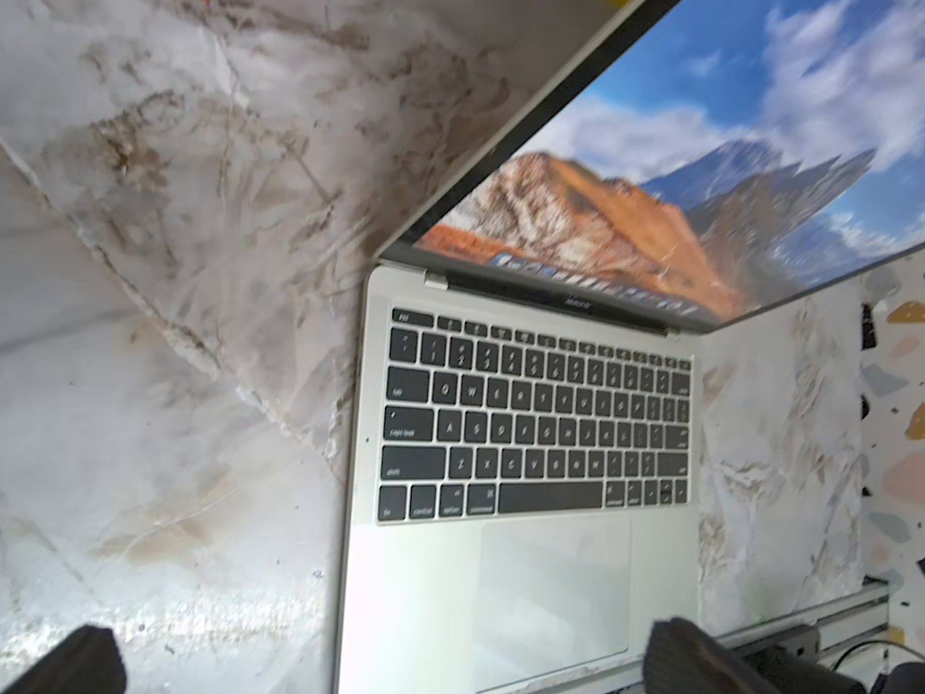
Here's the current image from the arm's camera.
- Current distance from fingertips to the laptop lid seen at <817, 104>? Answer in centimeters. A rough figure will do.
- 23 centimetres
